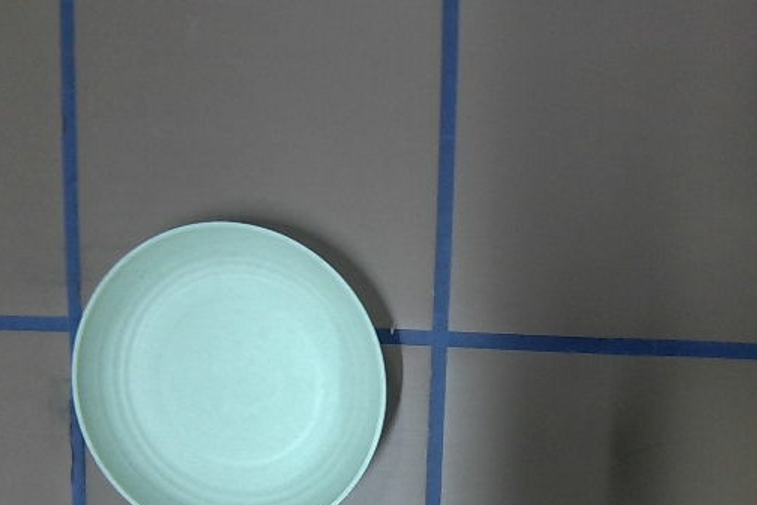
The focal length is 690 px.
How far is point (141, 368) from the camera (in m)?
0.456
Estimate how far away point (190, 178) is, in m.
0.443
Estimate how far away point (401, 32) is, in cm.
42.0
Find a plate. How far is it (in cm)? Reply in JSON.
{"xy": [230, 371], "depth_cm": 45.1}
